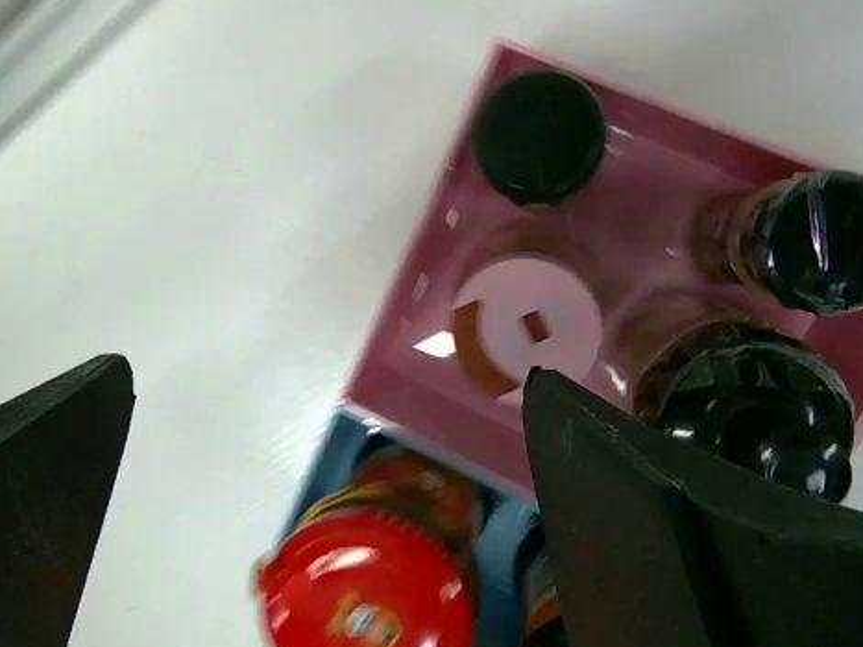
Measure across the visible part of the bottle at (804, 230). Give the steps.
Real size ≈ 3.9 cm
Edge pixels: (804, 174), (804, 309)
Apparent size = 309 − 174 = 135 px
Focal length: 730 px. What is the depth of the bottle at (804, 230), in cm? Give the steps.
Distance from the camera = focal length × real size ÷ apparent size = 730 × 3.9 ÷ 135 = 21.1 cm
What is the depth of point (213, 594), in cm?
38.8
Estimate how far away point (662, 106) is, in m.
0.248
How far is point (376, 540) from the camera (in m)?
0.214
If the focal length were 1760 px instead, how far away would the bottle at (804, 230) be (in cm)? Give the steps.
Distance from the camera = focal length × real size ÷ apparent size = 1760 × 3.9 ÷ 135 = 50.8 cm
